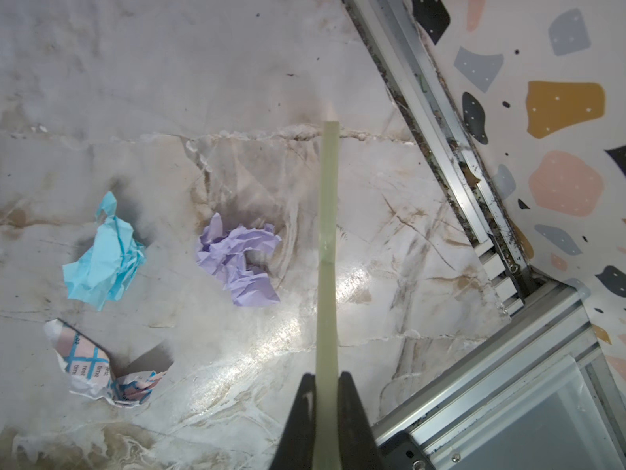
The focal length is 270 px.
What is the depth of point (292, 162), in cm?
20.6
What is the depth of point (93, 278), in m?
0.195
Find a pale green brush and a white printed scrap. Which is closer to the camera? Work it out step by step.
Pale green brush: pixel (325, 442), depth: about 7.4 cm
White printed scrap: pixel (83, 360), depth: about 21.7 cm
Depths: 7.4 < 21.7
Answer: pale green brush
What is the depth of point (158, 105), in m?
0.186
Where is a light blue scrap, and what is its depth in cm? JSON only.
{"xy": [99, 277], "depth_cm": 19.5}
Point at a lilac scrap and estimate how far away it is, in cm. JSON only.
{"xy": [223, 248], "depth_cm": 19.9}
